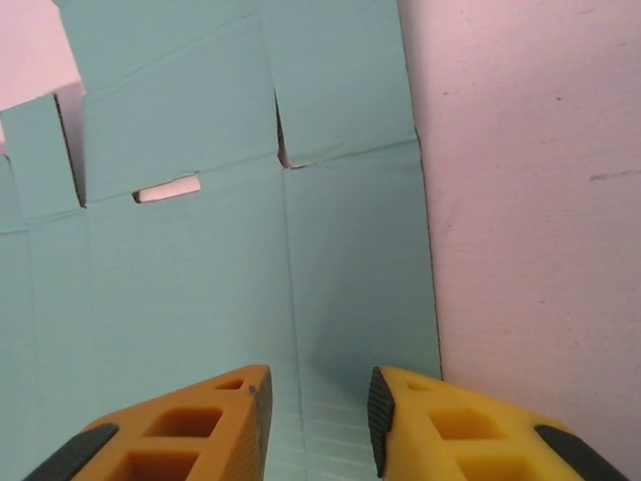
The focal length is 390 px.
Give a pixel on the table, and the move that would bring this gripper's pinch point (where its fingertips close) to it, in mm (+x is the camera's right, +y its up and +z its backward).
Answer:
(531, 200), offset (41, 43, 16)

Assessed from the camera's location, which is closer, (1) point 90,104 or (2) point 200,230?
(2) point 200,230

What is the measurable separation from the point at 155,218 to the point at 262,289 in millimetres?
52

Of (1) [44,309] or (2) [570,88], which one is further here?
(1) [44,309]

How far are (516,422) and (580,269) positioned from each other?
31mm

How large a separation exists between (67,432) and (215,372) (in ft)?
0.325

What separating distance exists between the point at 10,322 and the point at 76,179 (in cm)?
9.3

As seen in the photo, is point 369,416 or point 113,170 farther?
point 113,170

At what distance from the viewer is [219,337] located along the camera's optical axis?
11.8 cm

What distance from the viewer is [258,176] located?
0.110 meters

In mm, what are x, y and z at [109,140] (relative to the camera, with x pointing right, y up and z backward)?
(-81, 38, -147)

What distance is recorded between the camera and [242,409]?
7.0 centimetres

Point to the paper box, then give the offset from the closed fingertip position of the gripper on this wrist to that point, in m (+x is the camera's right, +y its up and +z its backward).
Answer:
(200,281), offset (-0.039, 0.023, -0.029)

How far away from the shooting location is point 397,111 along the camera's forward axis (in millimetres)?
89

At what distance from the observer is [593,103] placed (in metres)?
0.072

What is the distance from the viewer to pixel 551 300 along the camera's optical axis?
0.076 meters

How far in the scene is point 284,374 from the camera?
107 millimetres

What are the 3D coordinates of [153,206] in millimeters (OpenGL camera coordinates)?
(-58, 11, -134)

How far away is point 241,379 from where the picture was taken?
0.083 m
